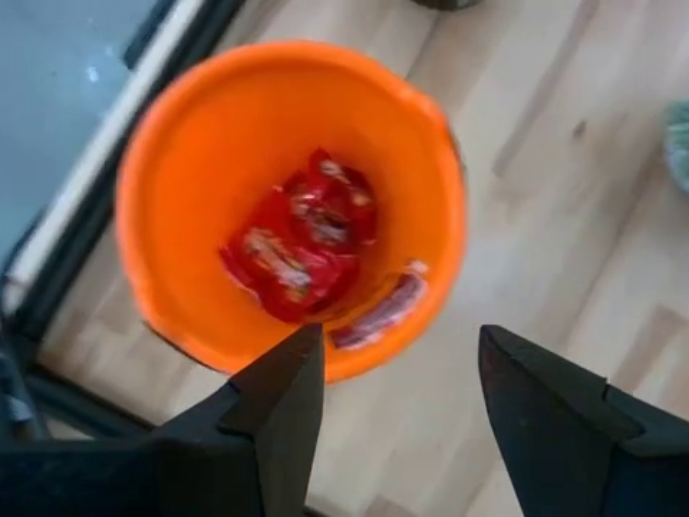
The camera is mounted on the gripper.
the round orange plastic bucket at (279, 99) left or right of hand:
left
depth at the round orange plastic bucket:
10.1 inches
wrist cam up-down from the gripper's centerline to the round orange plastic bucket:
up: 2.1 inches
